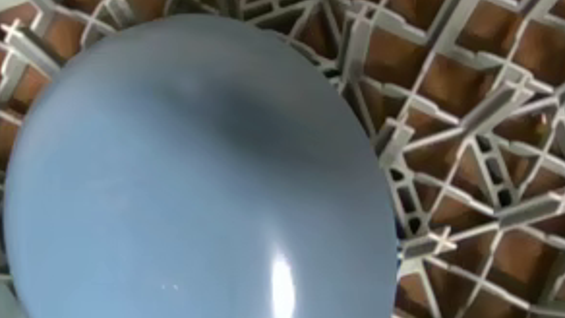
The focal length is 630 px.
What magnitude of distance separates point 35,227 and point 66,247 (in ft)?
0.071

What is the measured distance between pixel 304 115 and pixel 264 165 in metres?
0.025

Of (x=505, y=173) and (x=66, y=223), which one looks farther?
(x=505, y=173)

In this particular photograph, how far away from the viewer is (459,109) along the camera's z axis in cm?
37.5

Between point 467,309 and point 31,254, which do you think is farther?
point 467,309

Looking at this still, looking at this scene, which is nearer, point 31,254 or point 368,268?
point 368,268

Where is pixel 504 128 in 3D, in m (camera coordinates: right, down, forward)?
(0.122, -0.016, 0.368)

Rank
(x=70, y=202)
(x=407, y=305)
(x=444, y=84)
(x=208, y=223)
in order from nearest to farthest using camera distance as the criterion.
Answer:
1. (x=208, y=223)
2. (x=70, y=202)
3. (x=407, y=305)
4. (x=444, y=84)

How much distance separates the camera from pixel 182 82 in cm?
23.7

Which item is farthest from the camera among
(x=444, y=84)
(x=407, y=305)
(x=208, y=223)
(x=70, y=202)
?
(x=444, y=84)

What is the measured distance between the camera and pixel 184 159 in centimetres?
22.9

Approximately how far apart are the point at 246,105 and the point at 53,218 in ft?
0.317

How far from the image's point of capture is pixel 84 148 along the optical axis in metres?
0.246

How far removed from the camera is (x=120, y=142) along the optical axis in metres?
0.238

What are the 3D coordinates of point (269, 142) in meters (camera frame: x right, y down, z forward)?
(-0.005, -0.006, 0.229)

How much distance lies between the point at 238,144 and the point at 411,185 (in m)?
0.155

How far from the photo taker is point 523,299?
1.166ft

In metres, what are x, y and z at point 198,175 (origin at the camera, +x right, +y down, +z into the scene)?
(-0.031, 0.006, 0.227)

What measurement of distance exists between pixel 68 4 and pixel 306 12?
5.92 inches

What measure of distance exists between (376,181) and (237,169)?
0.053 metres

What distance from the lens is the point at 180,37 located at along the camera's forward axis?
0.821 feet

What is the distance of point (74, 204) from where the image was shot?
0.816 feet

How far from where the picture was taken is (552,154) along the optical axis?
1.193 ft
